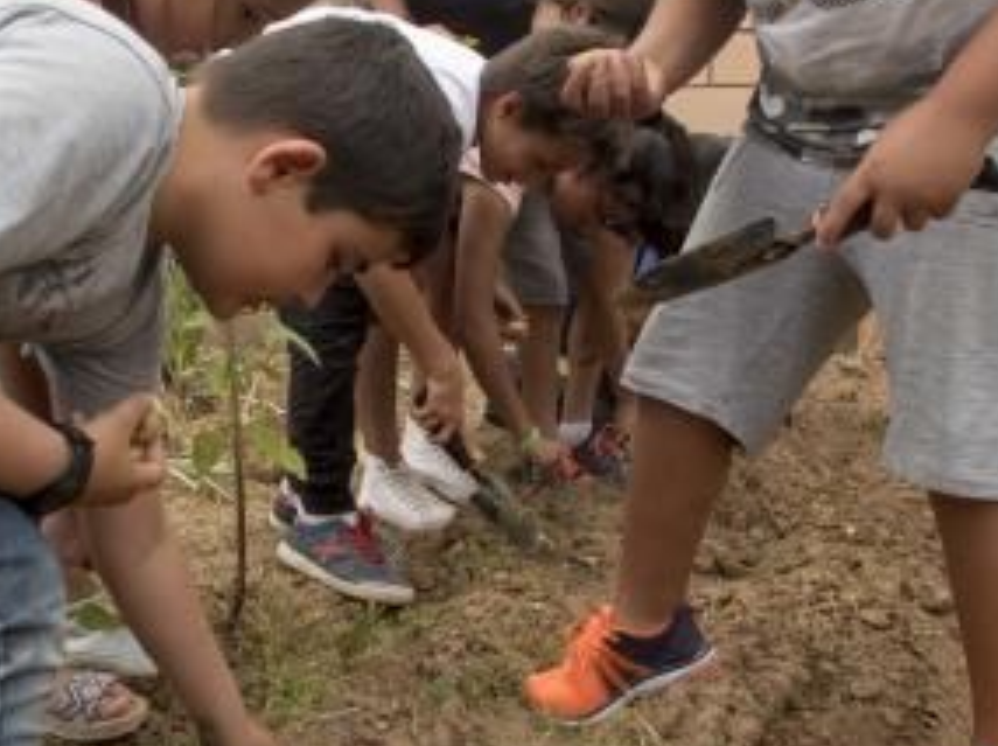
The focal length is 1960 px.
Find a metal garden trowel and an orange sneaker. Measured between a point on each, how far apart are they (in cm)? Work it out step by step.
Metal garden trowel: at (754, 250), depth ≈ 152.9 cm
Orange sneaker: at (618, 667), depth ≈ 179.5 cm
Gap in the image plane ≈ 37.9 cm
Depth gap = 179.5 - 152.9 = 26.6 cm
Total distance = √(gap in the image plane² + depth gap²) = √(37.9² + 26.6²) = 46.3 cm
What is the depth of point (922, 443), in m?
1.463
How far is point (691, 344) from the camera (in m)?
1.658
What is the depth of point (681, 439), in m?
1.689
